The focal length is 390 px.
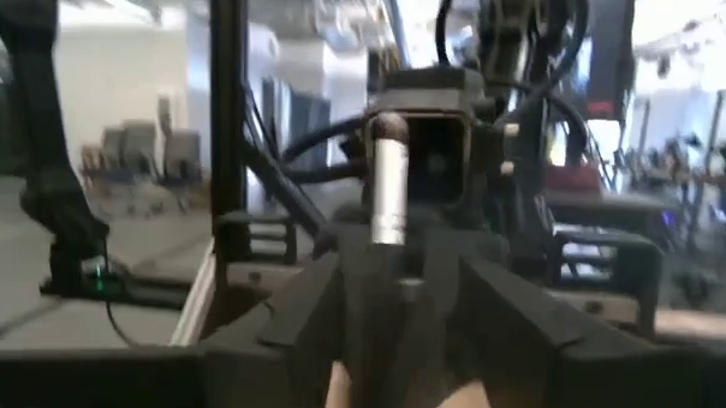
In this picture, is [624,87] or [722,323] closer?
[722,323]

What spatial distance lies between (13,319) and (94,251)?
6.979ft

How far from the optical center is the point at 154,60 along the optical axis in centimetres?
437.0

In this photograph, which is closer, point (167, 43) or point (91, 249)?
point (91, 249)

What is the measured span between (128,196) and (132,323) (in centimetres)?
420.2

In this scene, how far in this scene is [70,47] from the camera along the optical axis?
14.035 feet

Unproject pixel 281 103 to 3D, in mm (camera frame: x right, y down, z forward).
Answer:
(-991, -1226, 4763)

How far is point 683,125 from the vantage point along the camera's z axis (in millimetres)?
3677

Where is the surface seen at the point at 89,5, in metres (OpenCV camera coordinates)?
(-2.970, -2.162, 4.205)

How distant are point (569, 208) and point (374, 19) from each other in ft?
14.266

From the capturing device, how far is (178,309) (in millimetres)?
512

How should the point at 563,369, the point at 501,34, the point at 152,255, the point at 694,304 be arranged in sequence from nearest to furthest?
the point at 563,369
the point at 501,34
the point at 694,304
the point at 152,255

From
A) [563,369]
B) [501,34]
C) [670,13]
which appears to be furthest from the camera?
[670,13]

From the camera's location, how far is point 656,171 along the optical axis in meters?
3.757

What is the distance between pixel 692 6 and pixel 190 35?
500.5 cm

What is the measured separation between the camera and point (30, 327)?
1.960 meters

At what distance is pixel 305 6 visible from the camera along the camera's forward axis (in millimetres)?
4473

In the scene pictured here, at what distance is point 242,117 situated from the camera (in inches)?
18.11

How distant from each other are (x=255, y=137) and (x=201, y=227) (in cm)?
367.7

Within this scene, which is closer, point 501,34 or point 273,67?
point 501,34

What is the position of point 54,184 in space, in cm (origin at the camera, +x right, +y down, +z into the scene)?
(-40.0, -2.6, 50.3)

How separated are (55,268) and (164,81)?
14.919 feet

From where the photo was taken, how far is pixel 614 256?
0.508ft
